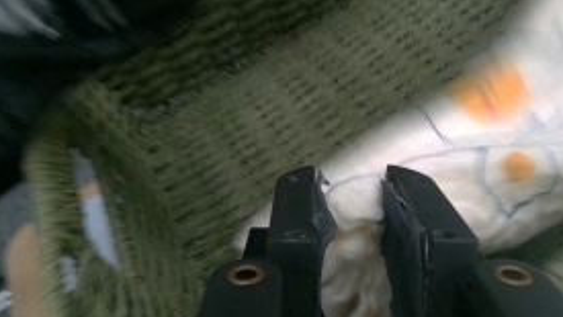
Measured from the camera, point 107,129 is 25.3 cm away.
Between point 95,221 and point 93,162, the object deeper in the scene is point 93,162.
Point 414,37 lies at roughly 29.1 cm from the camera.
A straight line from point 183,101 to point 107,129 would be 8.4 cm long.
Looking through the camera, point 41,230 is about 13.2 cm away.
